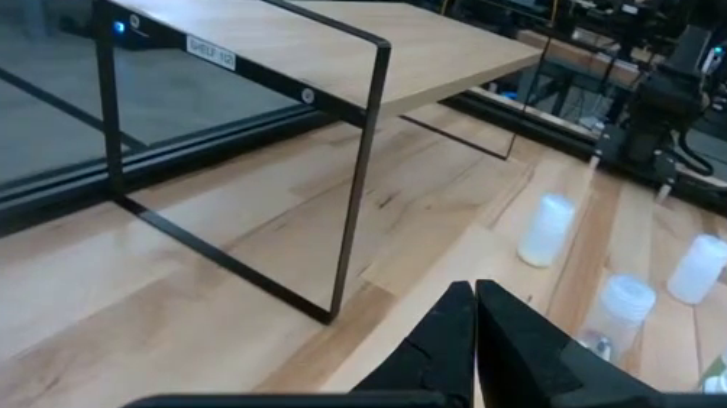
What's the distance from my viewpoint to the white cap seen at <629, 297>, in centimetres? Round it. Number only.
32
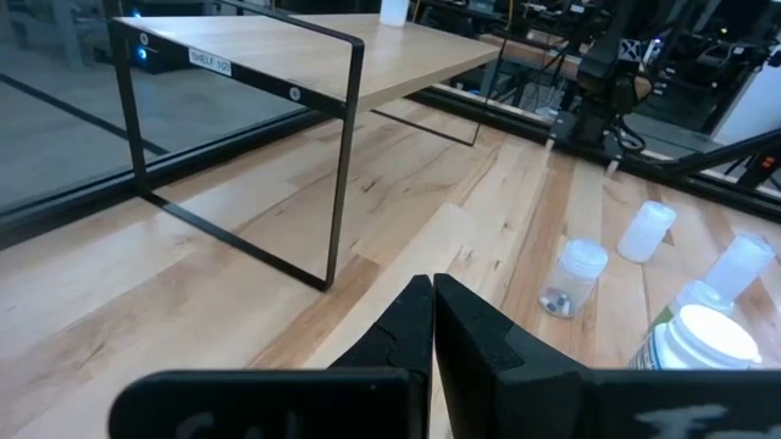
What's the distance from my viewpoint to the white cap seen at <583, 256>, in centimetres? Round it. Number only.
31
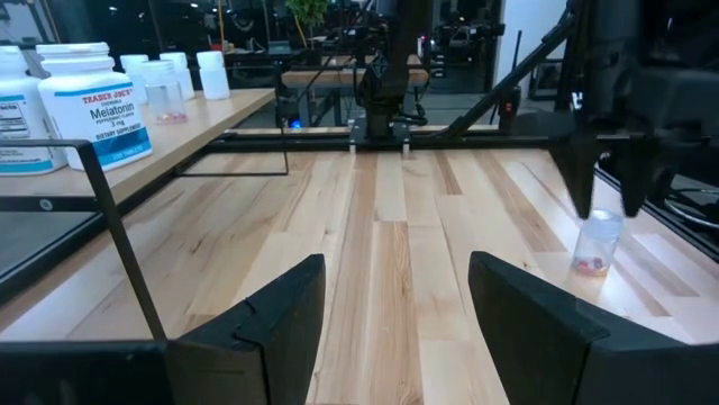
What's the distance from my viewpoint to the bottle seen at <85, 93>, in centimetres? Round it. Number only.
24
